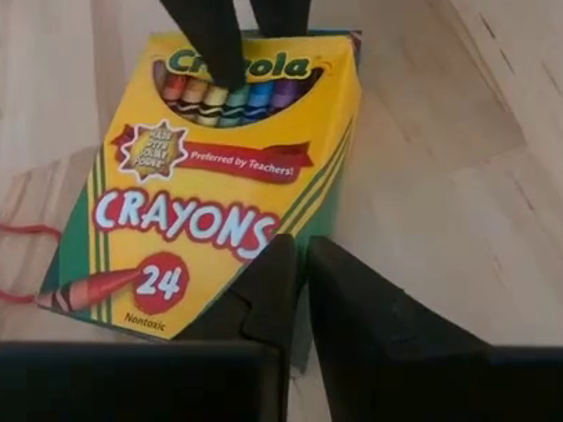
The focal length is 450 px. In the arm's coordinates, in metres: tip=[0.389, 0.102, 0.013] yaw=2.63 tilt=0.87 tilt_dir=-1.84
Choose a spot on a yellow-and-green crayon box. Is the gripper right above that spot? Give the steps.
Yellow-and-green crayon box: at (201, 187)
Spot straight below the gripper: (326, 278)
Error right in the picture ≈ -0.032 m
Error up in the picture ≈ 0.024 m
Picture right, in the arm's axes = (cos(yaw), sin(yaw)) = (cos(2.63), sin(2.63)) = (-0.872, 0.490)
Picture up, in the arm's axes = (-sin(yaw), cos(yaw)) = (-0.490, -0.872)
Move = error right × picture right + error up × picture up = -0.032 × (-0.872, 0.490) + 0.024 × (-0.490, -0.872) = (0.016, -0.037) m
Target = tip + move = (0.389, 0.102) + (0.016, -0.037) = (0.405, 0.065) m
Distance to move = √(0.016² + (-0.037)²) = 0.040 m
Lined up (within 0.02 m)? 0.040 ≥ 0.02, so no
